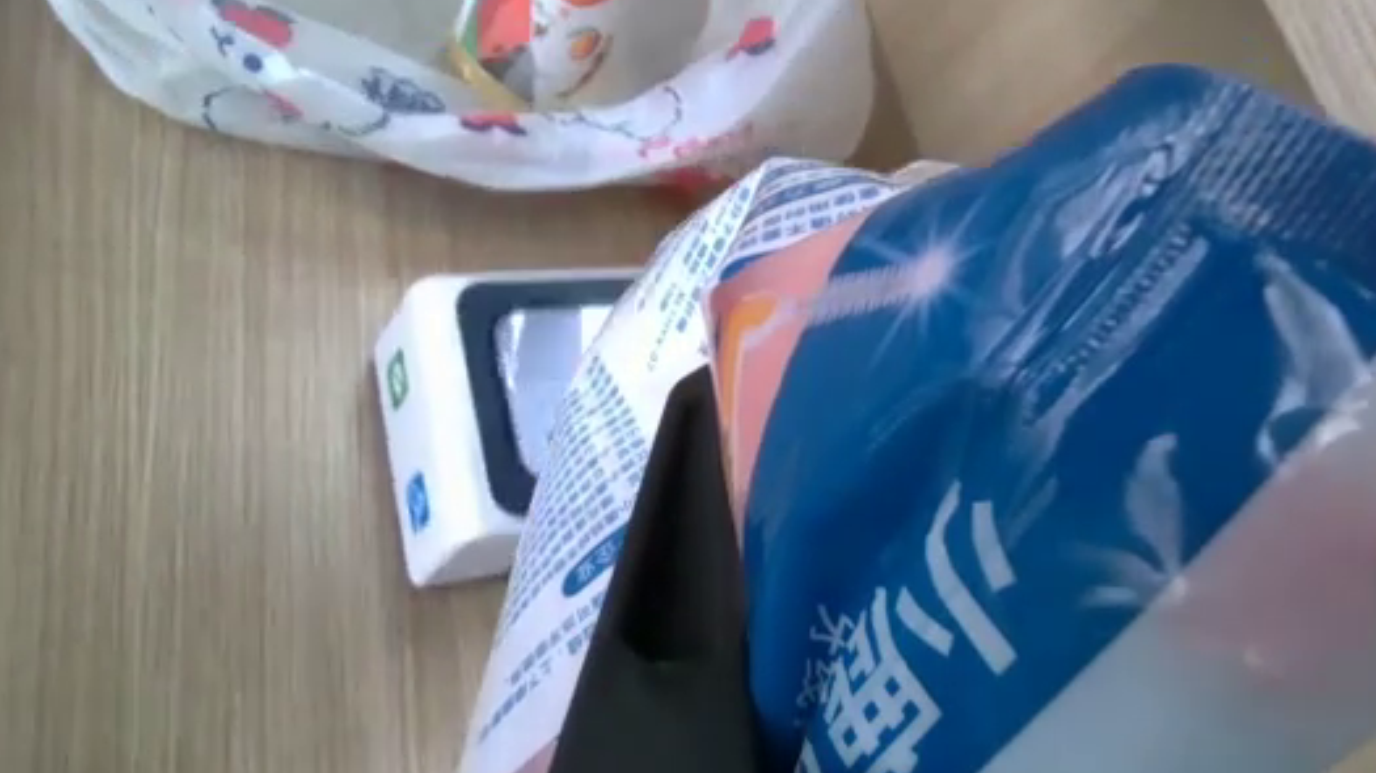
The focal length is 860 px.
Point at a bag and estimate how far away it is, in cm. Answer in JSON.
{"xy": [677, 72], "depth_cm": 40.0}
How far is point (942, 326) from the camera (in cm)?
5.8
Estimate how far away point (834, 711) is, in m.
0.07
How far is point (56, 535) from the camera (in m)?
0.25
